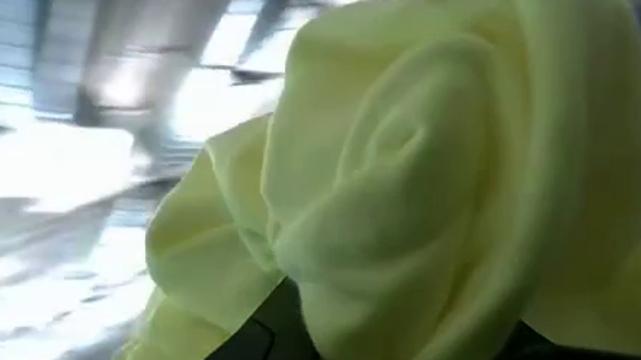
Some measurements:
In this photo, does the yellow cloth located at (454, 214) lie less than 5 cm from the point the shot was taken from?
no

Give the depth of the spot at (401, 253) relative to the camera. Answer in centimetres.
7.1 cm

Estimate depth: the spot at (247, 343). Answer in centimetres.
6.6 cm

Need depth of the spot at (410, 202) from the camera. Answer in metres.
0.070 m

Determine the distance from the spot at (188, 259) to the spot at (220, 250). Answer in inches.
0.4 in

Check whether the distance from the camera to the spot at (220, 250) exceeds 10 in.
no

